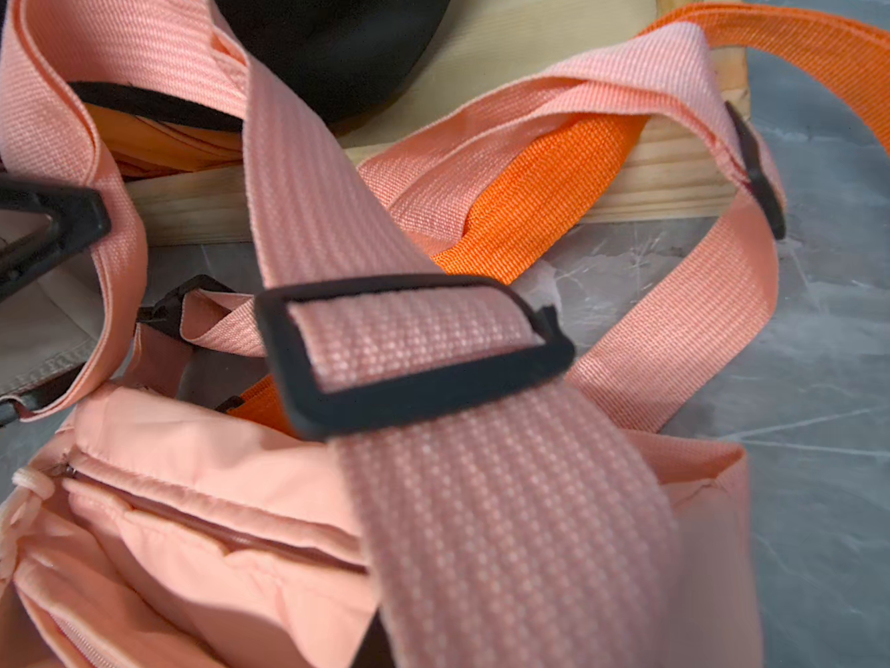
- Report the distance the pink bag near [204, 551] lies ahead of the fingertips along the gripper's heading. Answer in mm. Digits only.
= 28
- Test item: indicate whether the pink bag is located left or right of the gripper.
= left
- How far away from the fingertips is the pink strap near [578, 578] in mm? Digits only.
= 41
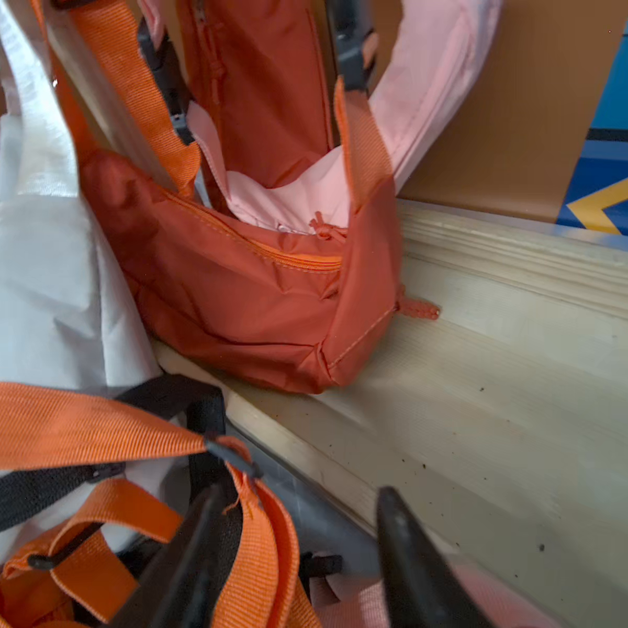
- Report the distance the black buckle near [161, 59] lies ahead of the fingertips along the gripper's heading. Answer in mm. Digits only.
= 184
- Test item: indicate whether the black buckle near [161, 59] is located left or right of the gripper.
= left
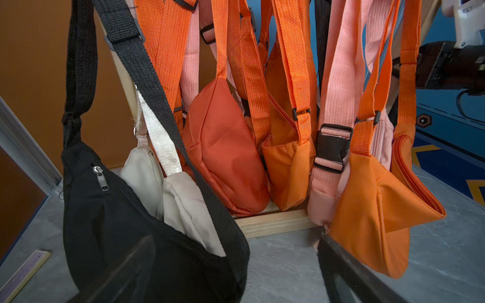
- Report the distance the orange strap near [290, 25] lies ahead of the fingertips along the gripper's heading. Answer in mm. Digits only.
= 152
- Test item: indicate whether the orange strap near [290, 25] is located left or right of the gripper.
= right
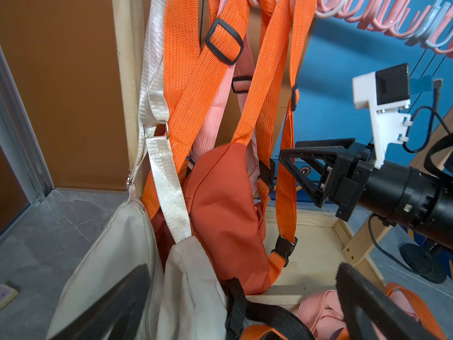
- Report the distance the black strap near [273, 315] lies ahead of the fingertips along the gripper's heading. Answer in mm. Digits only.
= 92
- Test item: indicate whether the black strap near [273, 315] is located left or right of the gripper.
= right
